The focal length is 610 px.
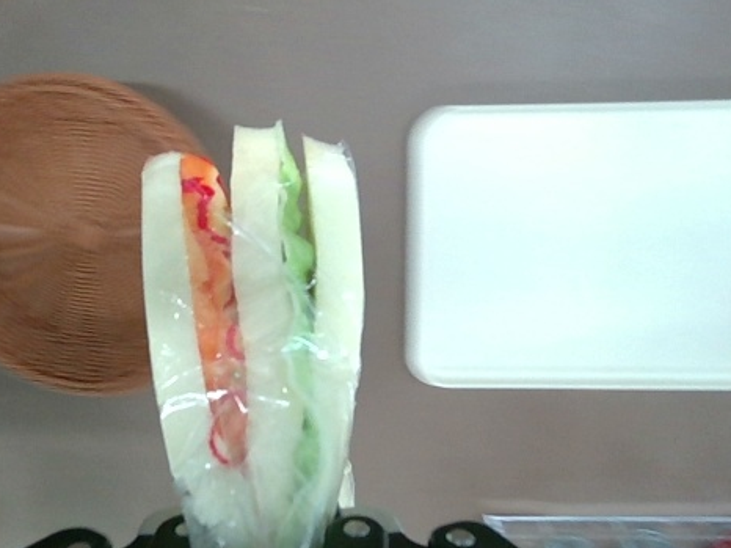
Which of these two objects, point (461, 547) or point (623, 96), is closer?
point (461, 547)

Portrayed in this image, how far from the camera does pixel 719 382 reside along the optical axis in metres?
0.598

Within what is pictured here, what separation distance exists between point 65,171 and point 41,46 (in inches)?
4.39

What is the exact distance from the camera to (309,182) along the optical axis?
15.9 centimetres

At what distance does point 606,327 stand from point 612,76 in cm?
22.5

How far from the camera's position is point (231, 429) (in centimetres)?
12.5

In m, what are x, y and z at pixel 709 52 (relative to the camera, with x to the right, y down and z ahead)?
(0.283, -0.182, 0.524)

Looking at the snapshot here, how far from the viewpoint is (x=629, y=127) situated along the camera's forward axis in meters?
0.539

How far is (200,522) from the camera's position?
11.9 cm

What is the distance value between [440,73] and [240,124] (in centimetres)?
18.0

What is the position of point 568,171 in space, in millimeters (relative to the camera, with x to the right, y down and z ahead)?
(177, -90, 549)

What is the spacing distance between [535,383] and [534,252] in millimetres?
131

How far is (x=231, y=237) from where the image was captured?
142mm

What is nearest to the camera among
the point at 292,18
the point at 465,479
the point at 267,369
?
the point at 267,369

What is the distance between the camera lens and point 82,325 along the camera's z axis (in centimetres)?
57.9

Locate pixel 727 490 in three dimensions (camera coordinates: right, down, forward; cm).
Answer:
(36.0, 21.7, 62.9)

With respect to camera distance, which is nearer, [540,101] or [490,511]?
[540,101]

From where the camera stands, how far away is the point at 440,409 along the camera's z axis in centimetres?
61.1

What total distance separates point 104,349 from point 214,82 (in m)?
0.275

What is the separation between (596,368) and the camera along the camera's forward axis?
1.955 ft

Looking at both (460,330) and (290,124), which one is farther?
(460,330)

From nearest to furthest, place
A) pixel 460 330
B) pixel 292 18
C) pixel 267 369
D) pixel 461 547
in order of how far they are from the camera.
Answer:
pixel 461 547
pixel 267 369
pixel 292 18
pixel 460 330

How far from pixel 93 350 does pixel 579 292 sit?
467 millimetres
